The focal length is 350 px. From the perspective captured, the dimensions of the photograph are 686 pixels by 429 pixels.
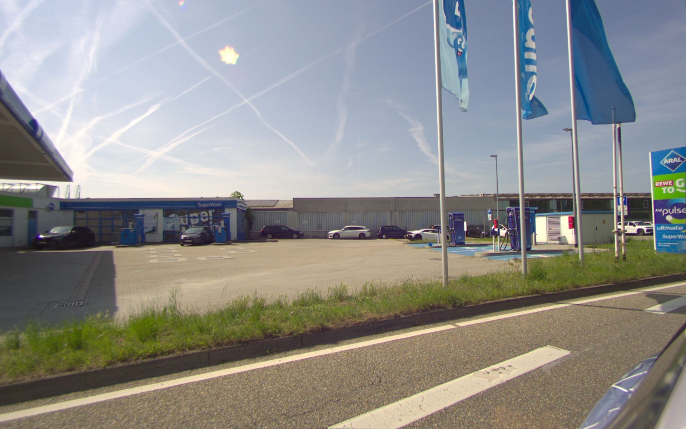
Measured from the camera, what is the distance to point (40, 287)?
9844mm

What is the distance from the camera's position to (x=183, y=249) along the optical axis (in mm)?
23666

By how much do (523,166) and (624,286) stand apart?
310 cm

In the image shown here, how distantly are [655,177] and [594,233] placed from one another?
28.1 ft

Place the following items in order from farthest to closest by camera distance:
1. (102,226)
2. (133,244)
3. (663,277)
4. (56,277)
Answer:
(102,226) → (133,244) → (56,277) → (663,277)

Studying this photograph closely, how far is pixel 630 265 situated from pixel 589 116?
12.8ft

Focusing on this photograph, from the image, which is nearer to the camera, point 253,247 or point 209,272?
point 209,272

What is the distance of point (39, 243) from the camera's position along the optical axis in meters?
24.5

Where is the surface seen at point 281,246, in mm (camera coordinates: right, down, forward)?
(-4258, 2581, 26523)

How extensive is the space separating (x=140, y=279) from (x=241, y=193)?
29.8 metres

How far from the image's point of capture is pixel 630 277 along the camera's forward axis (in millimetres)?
7662

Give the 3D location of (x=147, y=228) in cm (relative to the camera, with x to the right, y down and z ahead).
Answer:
(-1679, 154, 3109)

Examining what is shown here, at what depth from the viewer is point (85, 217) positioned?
1211 inches

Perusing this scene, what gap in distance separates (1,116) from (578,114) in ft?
57.0

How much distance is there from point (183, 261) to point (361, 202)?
27608mm

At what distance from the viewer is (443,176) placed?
273 inches

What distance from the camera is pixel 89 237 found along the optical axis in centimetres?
2879

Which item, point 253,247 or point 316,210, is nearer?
point 253,247

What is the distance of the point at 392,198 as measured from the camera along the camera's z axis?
4208cm

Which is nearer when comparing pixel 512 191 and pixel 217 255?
pixel 217 255

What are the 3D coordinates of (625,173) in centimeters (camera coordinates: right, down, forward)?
(883, -108, 1092)

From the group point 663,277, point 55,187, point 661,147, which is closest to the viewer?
point 663,277

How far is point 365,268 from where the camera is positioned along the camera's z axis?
13395 mm
